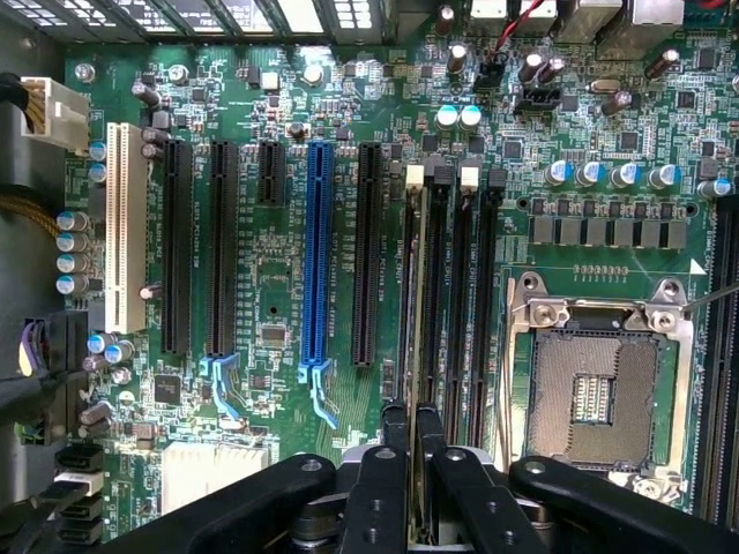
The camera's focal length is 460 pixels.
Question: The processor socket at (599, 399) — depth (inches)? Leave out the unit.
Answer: 7.4

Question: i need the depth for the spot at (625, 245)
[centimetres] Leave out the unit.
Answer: 17.8

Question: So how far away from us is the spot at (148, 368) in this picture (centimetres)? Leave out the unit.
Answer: 20.2

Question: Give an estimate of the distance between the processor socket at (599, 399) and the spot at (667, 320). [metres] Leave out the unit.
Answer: 0.042

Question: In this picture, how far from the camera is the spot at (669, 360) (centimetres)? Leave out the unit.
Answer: 18.5

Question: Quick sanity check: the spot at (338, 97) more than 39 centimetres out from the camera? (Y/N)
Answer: N

